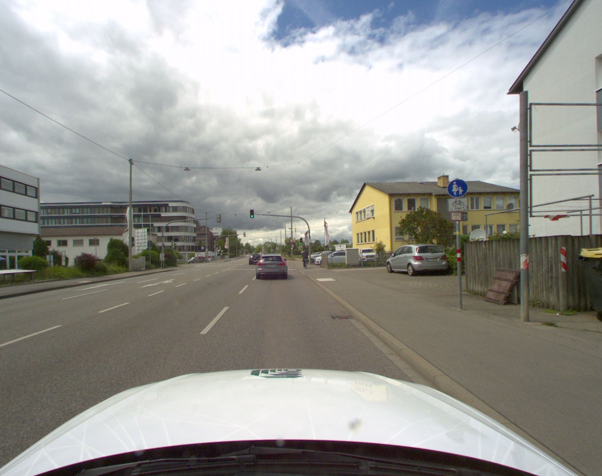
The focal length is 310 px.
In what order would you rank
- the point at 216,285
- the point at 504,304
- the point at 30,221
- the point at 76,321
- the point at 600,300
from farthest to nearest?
1. the point at 30,221
2. the point at 216,285
3. the point at 504,304
4. the point at 76,321
5. the point at 600,300

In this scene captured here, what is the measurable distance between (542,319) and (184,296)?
10.0 meters

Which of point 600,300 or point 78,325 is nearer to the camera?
point 600,300

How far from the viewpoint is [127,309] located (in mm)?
8351

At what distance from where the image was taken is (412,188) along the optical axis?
40443mm

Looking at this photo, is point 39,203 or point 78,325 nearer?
point 78,325

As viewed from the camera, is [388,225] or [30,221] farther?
[30,221]

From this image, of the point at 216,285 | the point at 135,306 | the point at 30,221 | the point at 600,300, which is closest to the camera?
the point at 600,300

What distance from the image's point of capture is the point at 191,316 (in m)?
7.57

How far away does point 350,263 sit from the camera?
29201 mm

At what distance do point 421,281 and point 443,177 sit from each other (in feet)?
103

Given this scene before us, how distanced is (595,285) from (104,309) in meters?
11.2

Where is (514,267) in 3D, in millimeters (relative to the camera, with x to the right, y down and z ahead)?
(5187, 739, 8170)

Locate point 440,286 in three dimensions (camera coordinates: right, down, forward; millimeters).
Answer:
(4911, 1744, 11597)

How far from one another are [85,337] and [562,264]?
9.57 m

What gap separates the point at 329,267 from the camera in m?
28.0

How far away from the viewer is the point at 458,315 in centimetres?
688

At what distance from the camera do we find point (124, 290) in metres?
13.5

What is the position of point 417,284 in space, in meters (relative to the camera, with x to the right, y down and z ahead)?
(4.54, 1.83, 12.80)

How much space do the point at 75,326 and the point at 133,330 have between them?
1552mm

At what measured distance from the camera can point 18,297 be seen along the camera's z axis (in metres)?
12.2

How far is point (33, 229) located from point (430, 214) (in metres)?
52.9

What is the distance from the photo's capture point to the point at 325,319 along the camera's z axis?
23.8 feet
